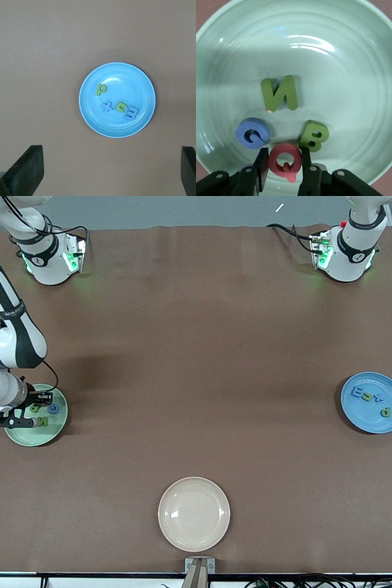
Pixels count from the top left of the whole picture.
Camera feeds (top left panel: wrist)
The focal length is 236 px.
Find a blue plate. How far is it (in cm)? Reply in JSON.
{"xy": [141, 84], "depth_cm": 62.8}
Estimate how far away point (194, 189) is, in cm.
12.1
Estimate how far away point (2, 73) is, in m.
0.630
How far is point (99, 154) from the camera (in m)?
0.645
